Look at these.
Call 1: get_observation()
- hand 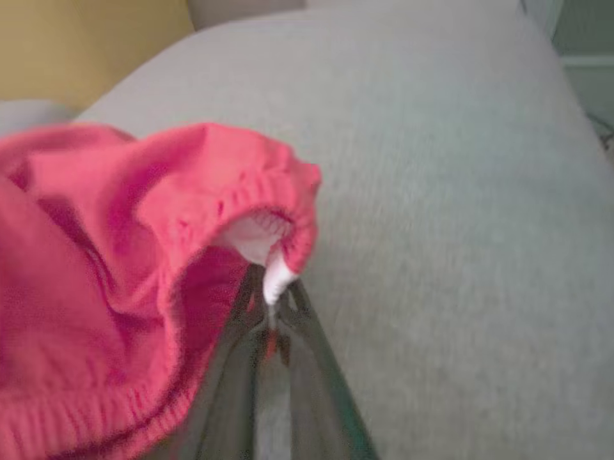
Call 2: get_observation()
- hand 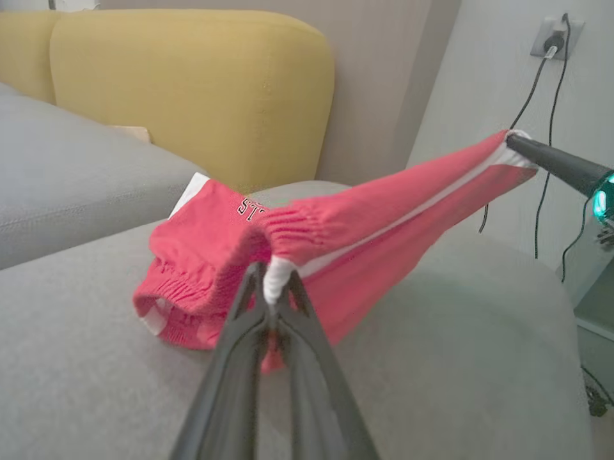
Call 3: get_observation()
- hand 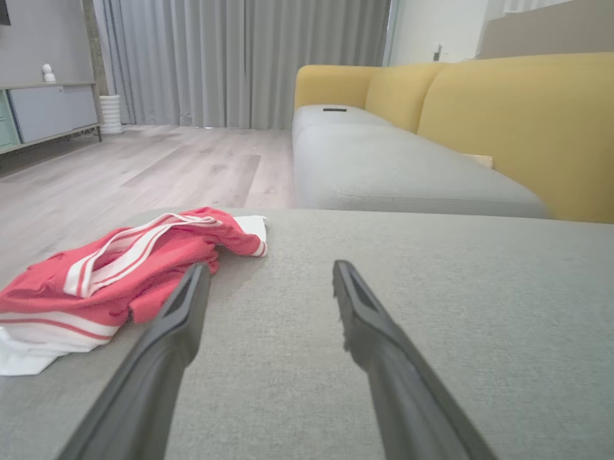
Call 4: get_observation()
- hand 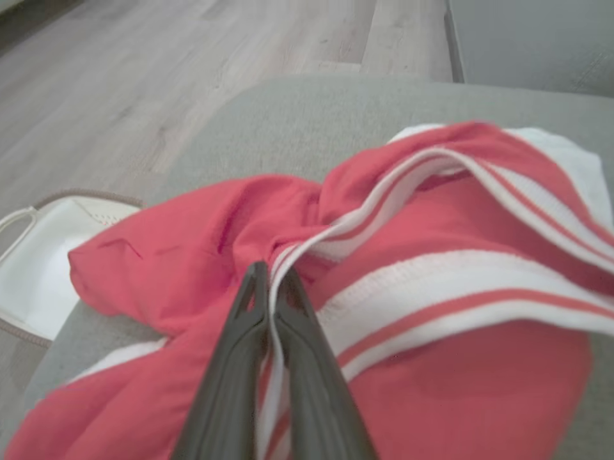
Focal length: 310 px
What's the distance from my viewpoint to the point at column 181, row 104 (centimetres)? ~89.3 centimetres.
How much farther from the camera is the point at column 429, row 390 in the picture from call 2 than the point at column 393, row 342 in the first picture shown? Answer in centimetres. 10.7 centimetres.
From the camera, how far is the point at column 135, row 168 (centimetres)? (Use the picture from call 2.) ~58.3 centimetres.
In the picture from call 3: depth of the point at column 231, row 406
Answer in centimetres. ~20.5 centimetres.
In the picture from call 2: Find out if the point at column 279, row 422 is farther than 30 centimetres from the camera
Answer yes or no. No.
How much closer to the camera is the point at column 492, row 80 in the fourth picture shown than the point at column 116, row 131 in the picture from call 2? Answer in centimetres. 23.0 centimetres.
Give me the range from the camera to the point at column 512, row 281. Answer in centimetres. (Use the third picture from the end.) ~43.4 centimetres.
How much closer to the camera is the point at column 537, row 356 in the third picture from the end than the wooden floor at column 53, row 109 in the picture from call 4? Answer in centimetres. 58.7 centimetres.
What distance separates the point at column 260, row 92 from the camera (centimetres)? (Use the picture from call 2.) ~66.2 centimetres.
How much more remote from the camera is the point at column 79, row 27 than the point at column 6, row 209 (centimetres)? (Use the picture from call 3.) ~149.5 centimetres.
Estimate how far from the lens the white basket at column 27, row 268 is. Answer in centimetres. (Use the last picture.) ~44.0 centimetres.
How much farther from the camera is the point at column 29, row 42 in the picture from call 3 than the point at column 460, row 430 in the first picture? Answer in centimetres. 206.5 centimetres.
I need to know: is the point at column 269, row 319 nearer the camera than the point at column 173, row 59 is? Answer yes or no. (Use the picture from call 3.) Yes.
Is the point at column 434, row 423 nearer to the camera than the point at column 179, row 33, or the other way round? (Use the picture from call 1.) The point at column 434, row 423.
